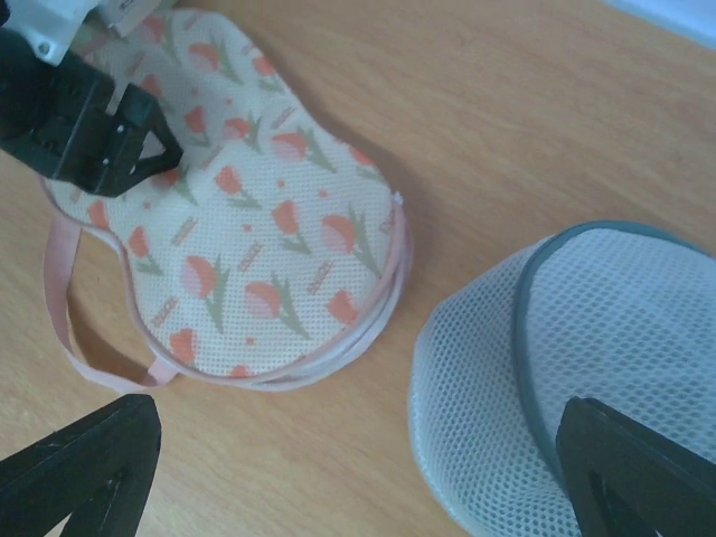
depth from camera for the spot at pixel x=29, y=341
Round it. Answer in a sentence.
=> The z-distance from the camera to the spot at pixel x=29, y=341 is 30 centimeters.
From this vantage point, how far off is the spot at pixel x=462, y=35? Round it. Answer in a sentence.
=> The range from the camera to the spot at pixel x=462, y=35 is 38 centimeters.
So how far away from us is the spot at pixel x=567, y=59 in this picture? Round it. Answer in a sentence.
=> Seen from the camera, the spot at pixel x=567, y=59 lies at a depth of 37 centimeters.
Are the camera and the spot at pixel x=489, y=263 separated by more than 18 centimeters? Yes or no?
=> Yes
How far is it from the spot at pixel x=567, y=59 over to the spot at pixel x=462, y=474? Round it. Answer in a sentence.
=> Measured point to point, the spot at pixel x=567, y=59 and the spot at pixel x=462, y=474 are 35 centimeters apart.
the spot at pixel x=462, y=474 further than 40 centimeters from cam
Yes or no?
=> No
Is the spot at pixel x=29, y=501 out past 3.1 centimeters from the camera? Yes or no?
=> Yes
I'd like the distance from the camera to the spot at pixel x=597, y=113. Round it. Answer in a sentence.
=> As far as I can tell, the spot at pixel x=597, y=113 is 35 centimeters from the camera.
